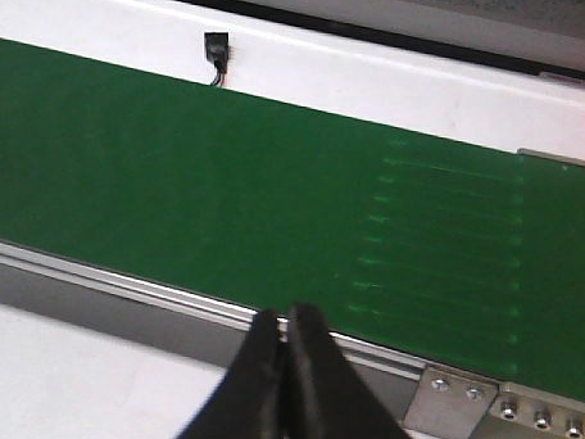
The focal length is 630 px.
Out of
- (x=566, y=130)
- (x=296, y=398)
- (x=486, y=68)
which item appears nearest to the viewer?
(x=296, y=398)

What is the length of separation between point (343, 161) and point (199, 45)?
0.773 ft

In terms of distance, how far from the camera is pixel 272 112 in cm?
38.9

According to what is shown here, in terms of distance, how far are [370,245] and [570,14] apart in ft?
0.901

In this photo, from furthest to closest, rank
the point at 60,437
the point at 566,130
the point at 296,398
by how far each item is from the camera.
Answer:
the point at 566,130
the point at 60,437
the point at 296,398

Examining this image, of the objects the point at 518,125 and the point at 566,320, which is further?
the point at 518,125

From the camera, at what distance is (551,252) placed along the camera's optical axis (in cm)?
33.3

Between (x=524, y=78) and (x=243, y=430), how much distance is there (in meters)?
0.513

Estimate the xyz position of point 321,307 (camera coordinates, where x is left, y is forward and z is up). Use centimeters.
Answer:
(-1.4, 30.7, -4.2)

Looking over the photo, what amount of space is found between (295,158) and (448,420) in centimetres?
16.1

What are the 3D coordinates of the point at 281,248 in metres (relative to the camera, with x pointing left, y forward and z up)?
(0.006, 0.328, -0.015)

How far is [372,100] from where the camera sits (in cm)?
50.3

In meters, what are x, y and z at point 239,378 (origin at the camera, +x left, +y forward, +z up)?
(0.007, 0.089, -0.022)

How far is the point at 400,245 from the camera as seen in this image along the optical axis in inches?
13.06

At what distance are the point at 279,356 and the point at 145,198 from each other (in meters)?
0.262

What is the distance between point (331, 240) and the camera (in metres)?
0.332

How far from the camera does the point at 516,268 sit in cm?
32.6

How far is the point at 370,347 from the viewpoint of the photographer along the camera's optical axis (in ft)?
0.978

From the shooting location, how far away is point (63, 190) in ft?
1.130

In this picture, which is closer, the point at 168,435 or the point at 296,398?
the point at 296,398

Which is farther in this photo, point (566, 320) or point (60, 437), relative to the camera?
point (60, 437)

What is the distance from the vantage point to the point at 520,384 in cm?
28.7

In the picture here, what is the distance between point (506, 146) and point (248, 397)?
43.5 cm
